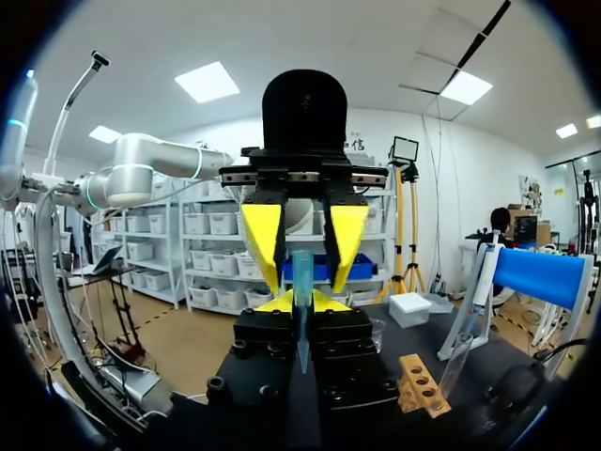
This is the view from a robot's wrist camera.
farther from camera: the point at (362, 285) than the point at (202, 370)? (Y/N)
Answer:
Y
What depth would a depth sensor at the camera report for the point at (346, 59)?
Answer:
1.45 m
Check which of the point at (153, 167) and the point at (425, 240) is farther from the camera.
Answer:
The point at (425, 240)
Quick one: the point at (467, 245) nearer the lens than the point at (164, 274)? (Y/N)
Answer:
Y
